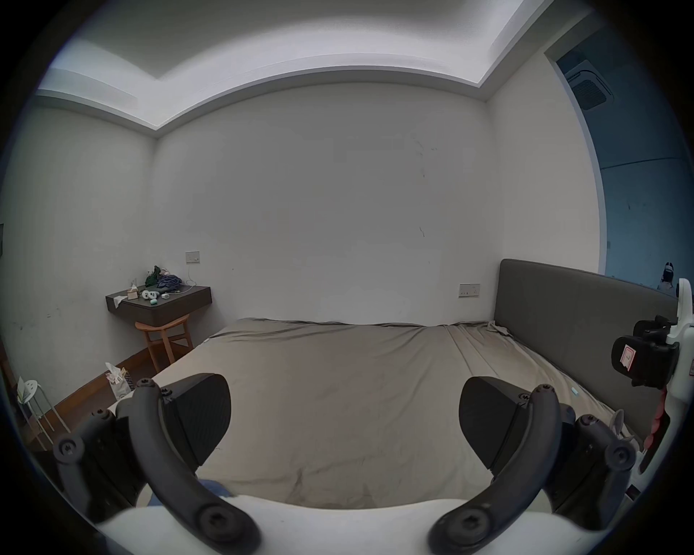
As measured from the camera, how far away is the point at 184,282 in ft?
4.85

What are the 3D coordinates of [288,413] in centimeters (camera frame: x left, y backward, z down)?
(20.1, -59.3, 47.0)

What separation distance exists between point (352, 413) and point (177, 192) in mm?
2120

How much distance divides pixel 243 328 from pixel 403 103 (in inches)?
79.23

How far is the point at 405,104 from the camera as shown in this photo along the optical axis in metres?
1.13

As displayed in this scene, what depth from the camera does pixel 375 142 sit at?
3.965ft

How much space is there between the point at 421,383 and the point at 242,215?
1.54 metres

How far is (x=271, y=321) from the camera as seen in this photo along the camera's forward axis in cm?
144.1

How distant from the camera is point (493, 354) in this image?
897mm

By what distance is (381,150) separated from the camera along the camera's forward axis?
1216 mm

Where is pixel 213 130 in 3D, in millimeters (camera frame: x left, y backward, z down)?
(1170, -1234, -1294)

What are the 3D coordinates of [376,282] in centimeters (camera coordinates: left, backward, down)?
(-19.5, -137.8, 3.0)

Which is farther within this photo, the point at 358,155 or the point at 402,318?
the point at 402,318

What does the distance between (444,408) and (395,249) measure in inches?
38.95

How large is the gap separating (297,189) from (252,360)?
1.10 metres

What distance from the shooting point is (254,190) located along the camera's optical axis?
4.313 feet

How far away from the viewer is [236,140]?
1247mm

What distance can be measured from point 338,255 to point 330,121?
0.99 metres

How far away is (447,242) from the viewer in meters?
1.30
